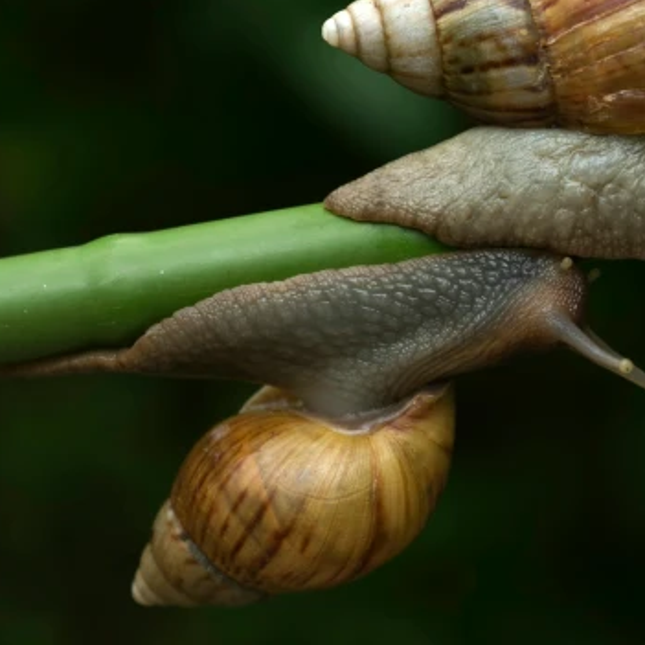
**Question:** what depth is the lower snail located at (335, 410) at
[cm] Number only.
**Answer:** 24.1

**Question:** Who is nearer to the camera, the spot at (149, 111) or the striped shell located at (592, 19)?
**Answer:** striped shell located at (592, 19)

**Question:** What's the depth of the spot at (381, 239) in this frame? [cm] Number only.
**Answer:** 22.7

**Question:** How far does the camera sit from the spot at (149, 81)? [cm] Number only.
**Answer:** 29.3

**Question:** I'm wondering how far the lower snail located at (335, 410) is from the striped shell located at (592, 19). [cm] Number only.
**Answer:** 5.9

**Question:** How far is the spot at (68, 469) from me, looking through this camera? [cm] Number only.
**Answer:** 30.9

